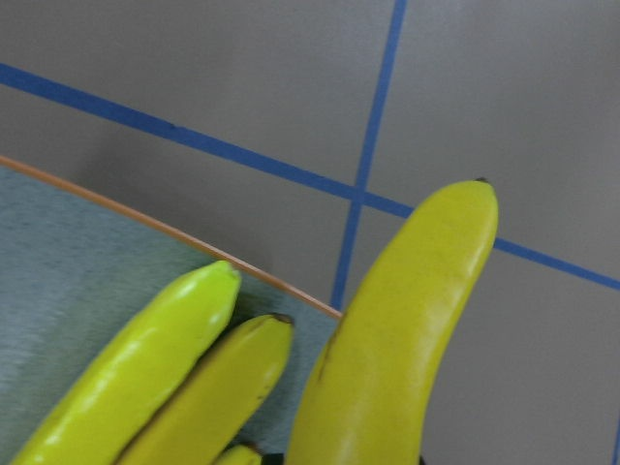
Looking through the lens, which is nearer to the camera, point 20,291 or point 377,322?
point 377,322

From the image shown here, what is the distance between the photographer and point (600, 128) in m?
0.46

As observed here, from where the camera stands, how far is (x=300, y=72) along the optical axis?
0.986 feet

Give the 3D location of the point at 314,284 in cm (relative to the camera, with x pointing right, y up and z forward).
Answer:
(0.3, -3.5, 31.2)

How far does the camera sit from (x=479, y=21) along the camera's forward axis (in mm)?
374

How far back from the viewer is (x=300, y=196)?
12.00 inches

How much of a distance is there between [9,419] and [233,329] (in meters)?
0.10

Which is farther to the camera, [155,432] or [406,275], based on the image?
[155,432]

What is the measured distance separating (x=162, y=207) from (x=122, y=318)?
0.07 meters

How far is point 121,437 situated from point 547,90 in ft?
1.44

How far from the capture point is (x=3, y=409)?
0.633ft

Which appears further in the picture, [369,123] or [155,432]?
[369,123]

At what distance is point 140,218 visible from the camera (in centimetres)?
20.2

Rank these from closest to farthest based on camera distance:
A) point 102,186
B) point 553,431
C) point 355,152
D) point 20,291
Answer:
point 20,291
point 102,186
point 355,152
point 553,431

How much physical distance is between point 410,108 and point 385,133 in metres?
0.03

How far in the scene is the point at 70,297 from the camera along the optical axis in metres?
0.20

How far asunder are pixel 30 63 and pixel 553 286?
1.488ft

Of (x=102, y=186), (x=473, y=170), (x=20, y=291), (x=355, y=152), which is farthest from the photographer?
(x=473, y=170)

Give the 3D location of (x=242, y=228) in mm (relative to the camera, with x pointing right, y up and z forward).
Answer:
(-43, 4, 287)

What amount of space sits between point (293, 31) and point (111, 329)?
8.44 inches

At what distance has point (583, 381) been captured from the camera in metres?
0.47

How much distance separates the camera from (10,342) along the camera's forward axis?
0.628 feet

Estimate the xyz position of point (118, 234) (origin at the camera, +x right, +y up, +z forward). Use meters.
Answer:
(-0.086, 0.000, 0.202)
